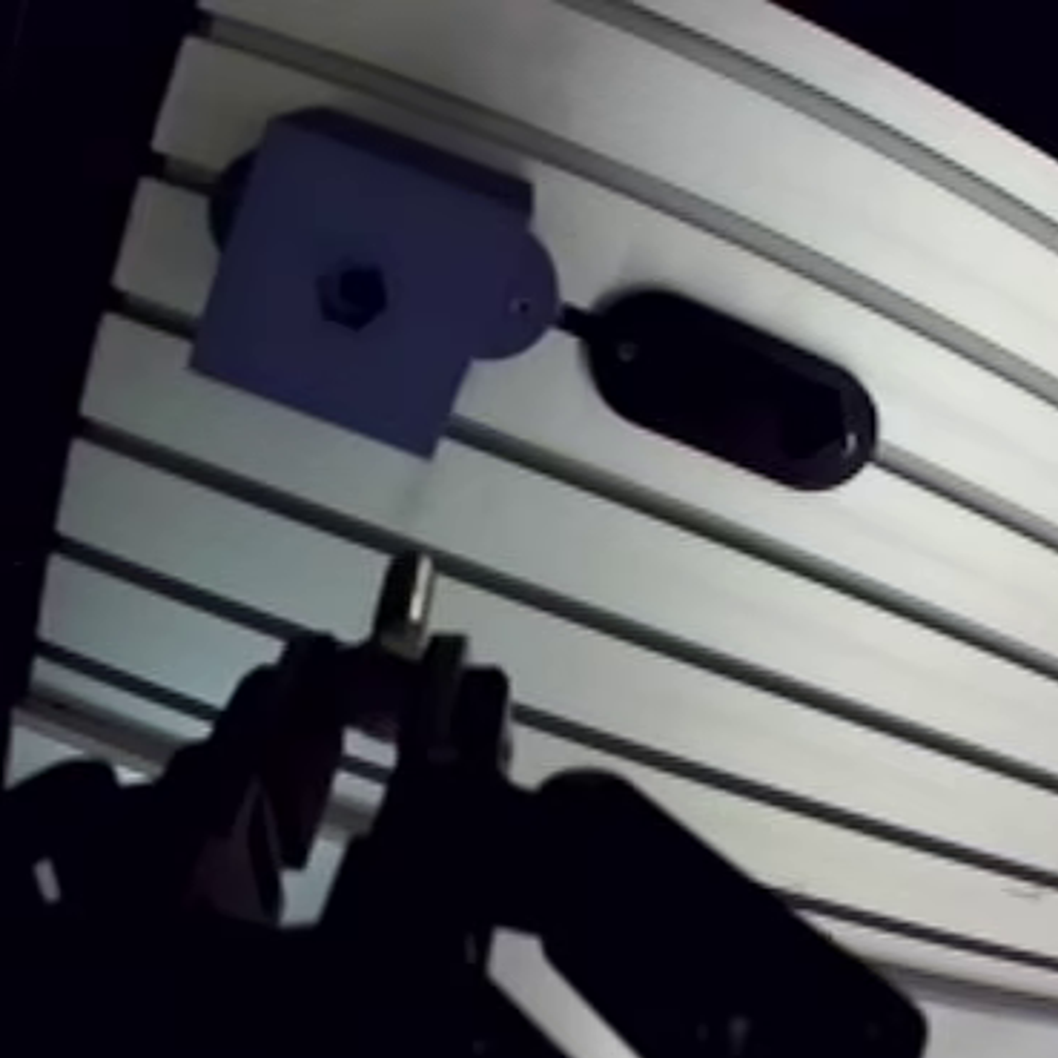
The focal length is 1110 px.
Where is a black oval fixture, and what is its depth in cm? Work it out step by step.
Position in the image: (703, 379)
Edges: (571, 322), (871, 451)
Size in pixels = sqrt((871 - 571)**2 + (451 - 322)**2) = 327 px
True size ~ 11.2 cm
Depth = focal length * true size / size in pixels = 1110 * 11.2 / 327 = 38.0 cm
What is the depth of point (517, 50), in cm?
31.9
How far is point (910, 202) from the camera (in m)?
0.343
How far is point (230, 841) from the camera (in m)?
0.119
